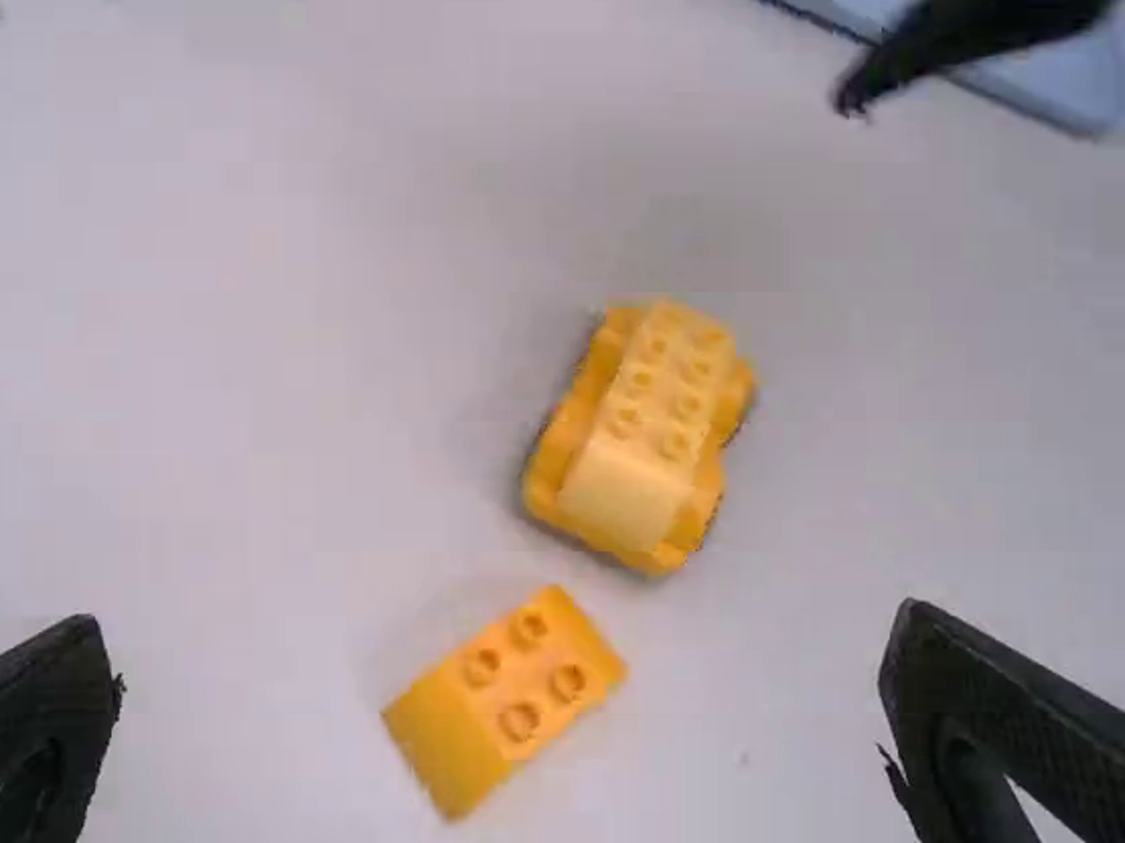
Query: how far away is the small yellow block from the camera in this shot
[inches] Roughly is fine.
Result: 8 inches.
Query: What's the real length of the small yellow block, longest dimension, in inches? Roughly is fine.
Result: 2 inches.
Query: Check whether the small yellow block measures more than 0.6 inches from side to side. (yes/no)
Result: Yes.
